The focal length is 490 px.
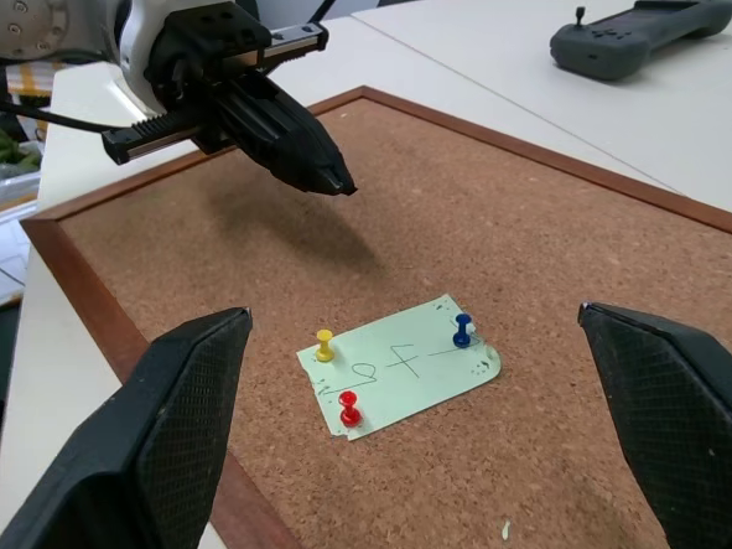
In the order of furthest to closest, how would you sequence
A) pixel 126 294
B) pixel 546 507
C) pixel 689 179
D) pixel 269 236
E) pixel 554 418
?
pixel 689 179 > pixel 269 236 > pixel 126 294 > pixel 554 418 > pixel 546 507

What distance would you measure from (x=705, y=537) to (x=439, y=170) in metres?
0.274

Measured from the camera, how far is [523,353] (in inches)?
7.93

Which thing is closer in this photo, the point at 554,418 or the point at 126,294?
the point at 554,418

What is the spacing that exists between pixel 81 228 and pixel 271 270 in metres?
0.135

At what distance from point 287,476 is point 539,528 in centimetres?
8.3

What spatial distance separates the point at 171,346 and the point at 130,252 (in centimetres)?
22.3

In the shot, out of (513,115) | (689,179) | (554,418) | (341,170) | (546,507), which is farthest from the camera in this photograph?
(513,115)

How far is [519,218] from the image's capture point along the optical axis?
273 mm

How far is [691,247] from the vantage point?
24.6cm

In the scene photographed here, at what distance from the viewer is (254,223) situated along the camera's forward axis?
11.27 inches

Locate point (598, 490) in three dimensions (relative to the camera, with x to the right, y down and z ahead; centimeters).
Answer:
(7.6, 7.0, 15.7)

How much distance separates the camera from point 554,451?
16.8 cm

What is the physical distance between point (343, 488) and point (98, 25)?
276 mm

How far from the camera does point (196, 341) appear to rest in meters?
0.078

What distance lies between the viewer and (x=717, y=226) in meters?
0.257

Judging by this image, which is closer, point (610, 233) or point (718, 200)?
point (610, 233)

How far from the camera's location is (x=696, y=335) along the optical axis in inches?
2.99

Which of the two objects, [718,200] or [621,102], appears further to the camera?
[621,102]

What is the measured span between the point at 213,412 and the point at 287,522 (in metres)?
0.095

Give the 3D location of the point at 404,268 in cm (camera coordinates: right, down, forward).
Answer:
(1.9, -0.3, 24.7)

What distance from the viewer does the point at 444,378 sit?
0.194 metres

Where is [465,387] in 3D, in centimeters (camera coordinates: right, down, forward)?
(3.9, 4.4, 19.0)
